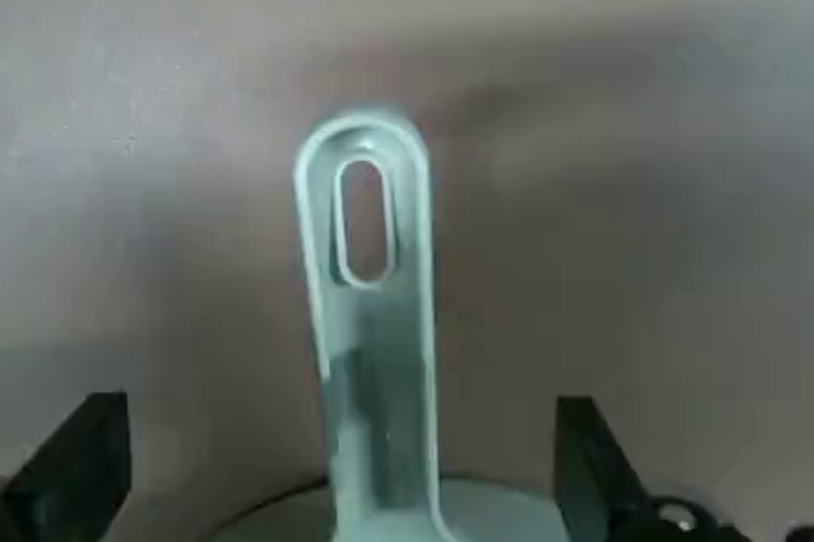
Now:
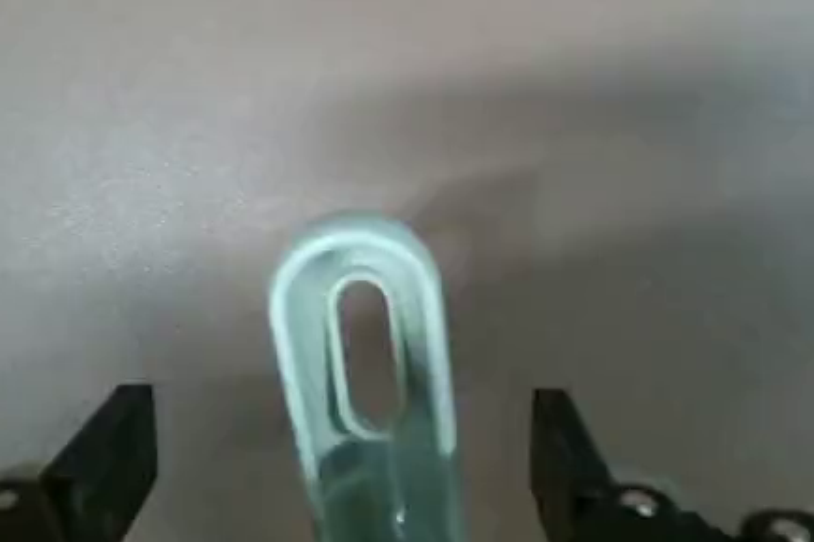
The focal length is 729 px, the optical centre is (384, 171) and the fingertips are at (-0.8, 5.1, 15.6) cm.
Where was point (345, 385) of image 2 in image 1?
[344, 247]
